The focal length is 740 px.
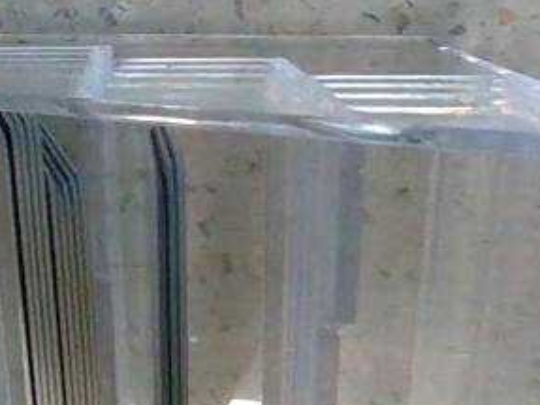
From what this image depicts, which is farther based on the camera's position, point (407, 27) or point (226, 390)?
point (226, 390)

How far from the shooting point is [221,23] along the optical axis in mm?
136

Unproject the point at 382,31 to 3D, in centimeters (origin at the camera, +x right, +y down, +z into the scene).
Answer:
(1.9, -3.0, 13.1)

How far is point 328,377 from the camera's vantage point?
0.504 feet

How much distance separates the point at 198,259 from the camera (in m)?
0.149

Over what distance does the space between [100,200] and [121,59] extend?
3.0 centimetres

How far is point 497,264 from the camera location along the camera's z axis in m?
0.140

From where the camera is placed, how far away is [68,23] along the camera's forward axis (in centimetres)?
14.1

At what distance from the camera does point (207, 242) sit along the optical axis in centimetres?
14.8

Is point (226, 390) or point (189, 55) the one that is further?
point (226, 390)

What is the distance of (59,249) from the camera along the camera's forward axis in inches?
5.96

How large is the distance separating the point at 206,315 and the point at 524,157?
2.66 inches

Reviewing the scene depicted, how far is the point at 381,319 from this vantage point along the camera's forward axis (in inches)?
5.82

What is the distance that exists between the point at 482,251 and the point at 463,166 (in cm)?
1.6

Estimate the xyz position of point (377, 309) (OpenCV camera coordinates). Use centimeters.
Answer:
(2.0, 2.1, 14.8)

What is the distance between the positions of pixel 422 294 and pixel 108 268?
64 millimetres

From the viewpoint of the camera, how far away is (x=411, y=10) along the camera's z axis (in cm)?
12.9

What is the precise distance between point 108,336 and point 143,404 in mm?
18

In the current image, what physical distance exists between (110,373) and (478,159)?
90 mm

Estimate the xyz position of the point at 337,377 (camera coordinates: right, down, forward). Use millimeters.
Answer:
(13, 35, 153)
